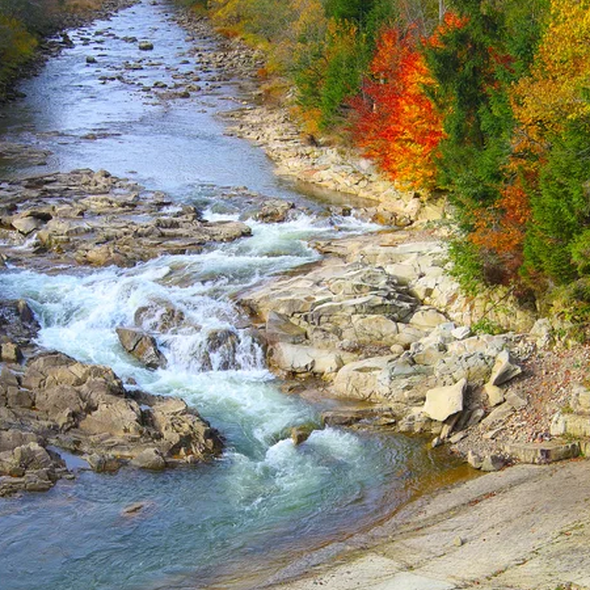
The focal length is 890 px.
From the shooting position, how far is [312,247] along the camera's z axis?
32.1 metres

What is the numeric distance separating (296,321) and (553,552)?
12139mm

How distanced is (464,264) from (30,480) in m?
13.0

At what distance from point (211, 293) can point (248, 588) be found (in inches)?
540

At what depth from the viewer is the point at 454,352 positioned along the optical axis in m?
23.4

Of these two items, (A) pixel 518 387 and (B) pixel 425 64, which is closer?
(A) pixel 518 387

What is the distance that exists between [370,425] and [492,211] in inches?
295

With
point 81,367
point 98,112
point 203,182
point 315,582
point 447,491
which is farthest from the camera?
point 98,112

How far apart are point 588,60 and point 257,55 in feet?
169

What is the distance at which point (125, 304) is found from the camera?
27.5m

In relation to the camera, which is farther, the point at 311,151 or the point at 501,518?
the point at 311,151

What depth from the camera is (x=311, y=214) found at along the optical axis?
35.9 meters

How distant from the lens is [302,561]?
1642 centimetres

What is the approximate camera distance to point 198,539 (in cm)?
1729

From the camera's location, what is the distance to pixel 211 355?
985 inches

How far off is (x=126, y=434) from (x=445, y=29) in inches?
751

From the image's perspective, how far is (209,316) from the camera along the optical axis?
2671 centimetres

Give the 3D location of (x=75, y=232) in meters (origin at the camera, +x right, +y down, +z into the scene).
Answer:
(-8.10, -2.30, 32.96)

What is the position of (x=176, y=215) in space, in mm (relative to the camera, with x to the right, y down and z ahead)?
(-4691, -3140, 35278)

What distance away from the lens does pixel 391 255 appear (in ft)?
96.4

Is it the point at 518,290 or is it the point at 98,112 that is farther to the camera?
the point at 98,112

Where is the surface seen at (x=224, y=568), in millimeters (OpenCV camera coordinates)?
(-1273, 4962, 16333)

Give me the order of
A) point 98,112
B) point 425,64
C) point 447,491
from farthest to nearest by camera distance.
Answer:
point 98,112 > point 425,64 > point 447,491
